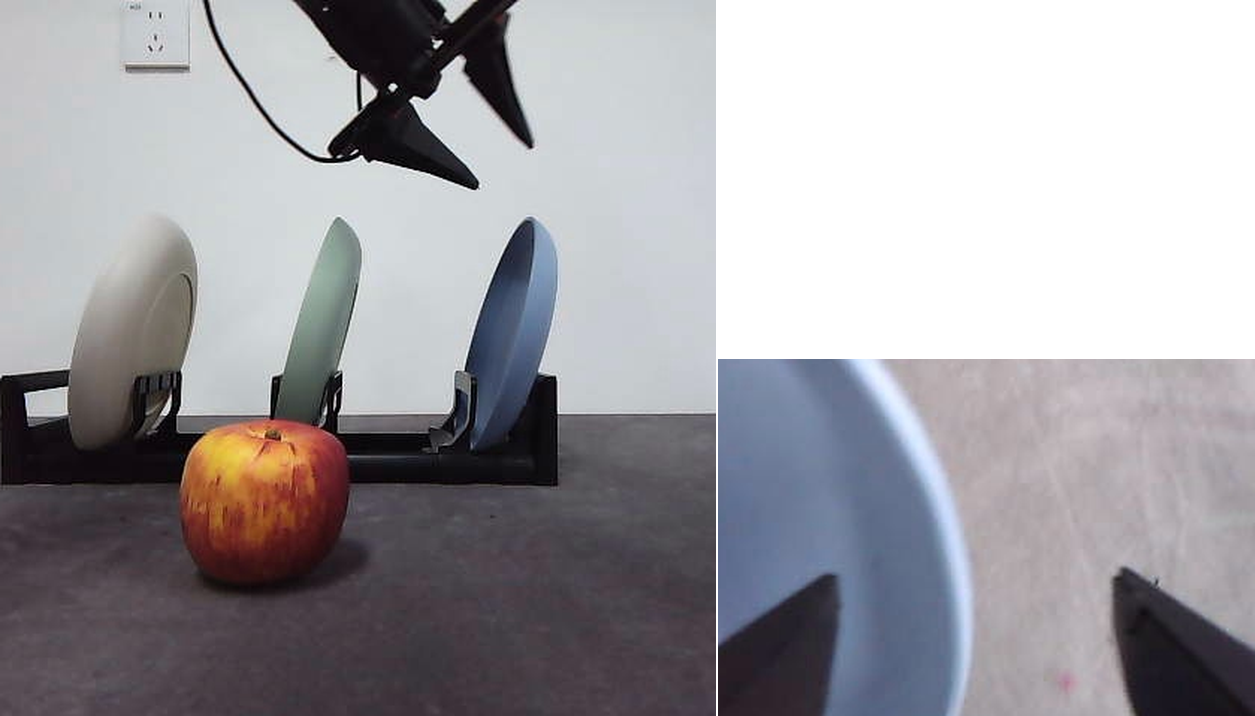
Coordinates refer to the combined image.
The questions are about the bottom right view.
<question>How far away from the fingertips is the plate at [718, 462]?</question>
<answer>6.3 inches.</answer>
